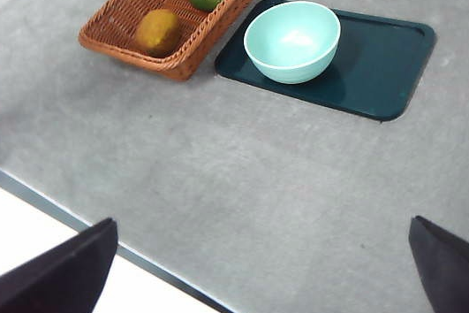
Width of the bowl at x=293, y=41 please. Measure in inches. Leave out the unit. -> 4.8
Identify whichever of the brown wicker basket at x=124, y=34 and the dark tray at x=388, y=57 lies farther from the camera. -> brown wicker basket
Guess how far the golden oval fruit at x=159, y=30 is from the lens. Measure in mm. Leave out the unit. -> 555
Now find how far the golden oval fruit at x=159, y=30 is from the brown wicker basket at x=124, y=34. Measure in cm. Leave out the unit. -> 9.4
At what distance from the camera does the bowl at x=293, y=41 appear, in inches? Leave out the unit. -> 21.3
